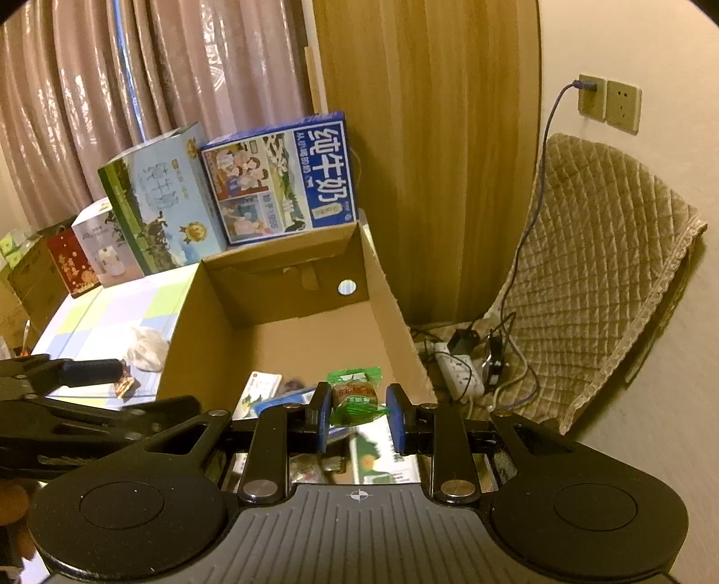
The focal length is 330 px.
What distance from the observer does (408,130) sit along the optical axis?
1.999 feet

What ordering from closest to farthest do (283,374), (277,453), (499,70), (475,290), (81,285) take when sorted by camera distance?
1. (277,453)
2. (283,374)
3. (499,70)
4. (81,285)
5. (475,290)

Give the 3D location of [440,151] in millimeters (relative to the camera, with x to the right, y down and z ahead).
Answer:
(178, -343, 647)

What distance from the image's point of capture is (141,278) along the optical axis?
62.0cm

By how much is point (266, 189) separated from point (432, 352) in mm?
492

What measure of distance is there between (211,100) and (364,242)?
1.128 meters

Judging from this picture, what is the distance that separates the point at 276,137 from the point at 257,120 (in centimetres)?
79.4

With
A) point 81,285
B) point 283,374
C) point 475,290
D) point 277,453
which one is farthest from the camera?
point 475,290

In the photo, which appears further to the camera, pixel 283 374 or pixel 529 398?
pixel 529 398

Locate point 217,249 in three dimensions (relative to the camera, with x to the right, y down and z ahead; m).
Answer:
(-0.277, -0.124, 0.622)

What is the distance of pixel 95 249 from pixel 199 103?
0.836 m

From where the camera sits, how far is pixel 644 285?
1.212ft

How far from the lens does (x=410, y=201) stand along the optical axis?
0.721 meters

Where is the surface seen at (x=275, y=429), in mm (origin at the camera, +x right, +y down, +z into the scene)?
(-21, 30, 80)

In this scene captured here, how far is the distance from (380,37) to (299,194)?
1.154 ft

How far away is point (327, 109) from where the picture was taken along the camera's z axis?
0.571 meters

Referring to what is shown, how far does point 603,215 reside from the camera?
447 mm

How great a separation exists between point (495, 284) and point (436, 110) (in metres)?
0.521

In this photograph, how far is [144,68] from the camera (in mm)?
872

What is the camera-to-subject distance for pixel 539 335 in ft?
2.243

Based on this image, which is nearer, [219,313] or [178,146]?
[219,313]

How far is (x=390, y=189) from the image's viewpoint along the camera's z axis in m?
0.697
